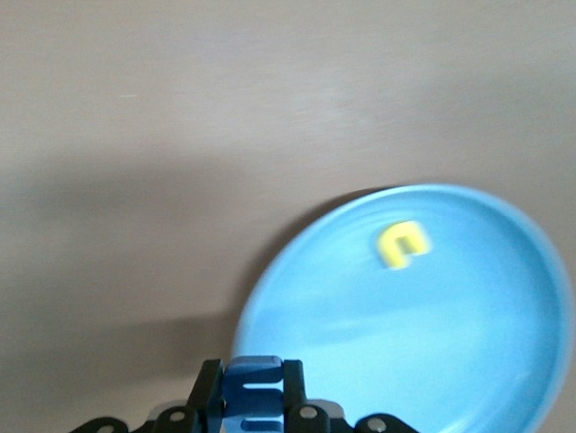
- Depth check: which is nearer the camera, the yellow curved letter at column 401, row 244 or the small blue letter at column 253, row 381? Answer in a sentence.
- The closer one is the small blue letter.
- i wonder if the yellow curved letter at column 401, row 244 is wider than 5 cm
Answer yes or no.
- no
- i need the depth for the blue plate at column 483, row 337
Use centimetres. Answer in a sentence.
- It's roughly 25.1 cm from the lens.
